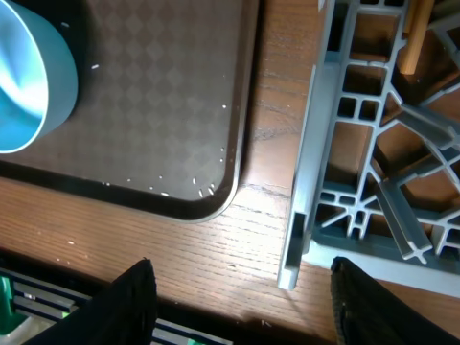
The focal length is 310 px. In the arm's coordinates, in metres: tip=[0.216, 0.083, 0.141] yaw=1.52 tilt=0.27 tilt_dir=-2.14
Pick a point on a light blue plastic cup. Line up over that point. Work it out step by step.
Light blue plastic cup: pixel (2, 52)
Going straight down, the gripper lands at: (285, 160)
Offset right in the image: about -0.246 m
Offset up in the image: about 0.082 m
Image right, in the arm's axes = (cos(yaw), sin(yaw)) = (cos(1.52), sin(1.52)) = (0.051, 0.999)
Image up, in the arm's axes = (-sin(yaw), cos(yaw)) = (-0.999, 0.051)
Move = offset right * image right + offset up * image up = -0.246 * (0.051, 0.999) + 0.082 * (-0.999, 0.051) = (-0.094, -0.242) m
New position = tip + move = (0.216, 0.083) + (-0.094, -0.242) = (0.122, -0.159) m
Distance to move = sqrt((-0.094)^2 + (-0.242)^2) = 0.260 m
Lined up to begin with (within 0.02 m)? 0.260 >= 0.02, so no
